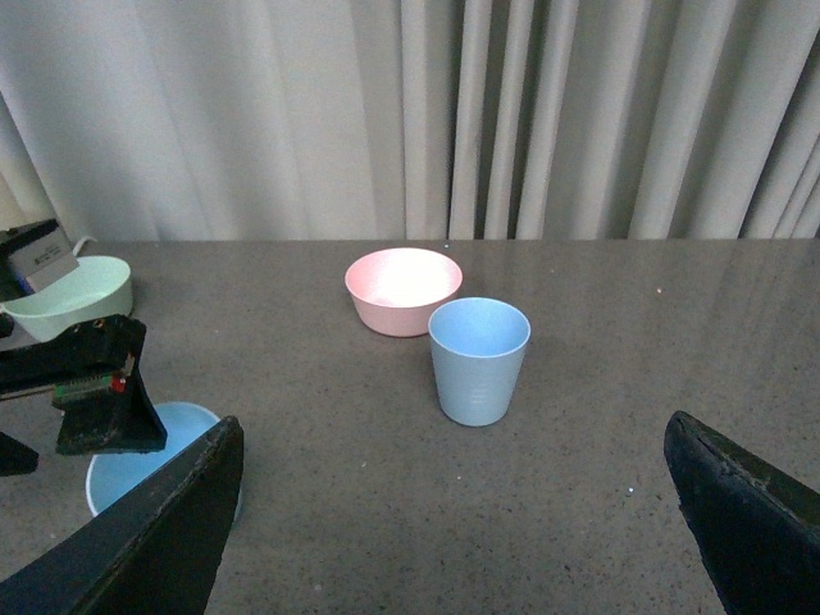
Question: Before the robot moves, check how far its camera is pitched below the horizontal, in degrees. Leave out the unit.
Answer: 33

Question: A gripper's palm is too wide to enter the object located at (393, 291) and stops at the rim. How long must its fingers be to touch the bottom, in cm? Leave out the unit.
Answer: 4.3

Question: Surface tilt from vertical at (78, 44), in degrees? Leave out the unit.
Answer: 3

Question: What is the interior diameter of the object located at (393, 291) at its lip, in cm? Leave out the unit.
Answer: 11.2

